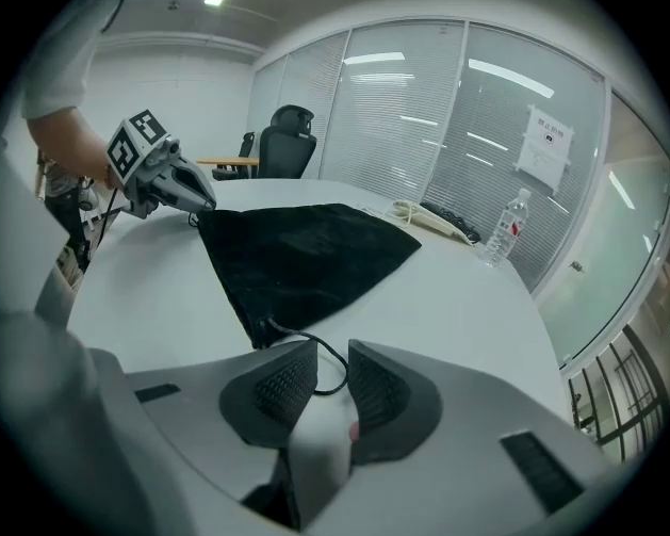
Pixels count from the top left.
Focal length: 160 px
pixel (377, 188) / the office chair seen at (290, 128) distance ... 820 millimetres
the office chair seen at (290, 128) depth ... 725 millimetres
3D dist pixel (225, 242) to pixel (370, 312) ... 194 millimetres
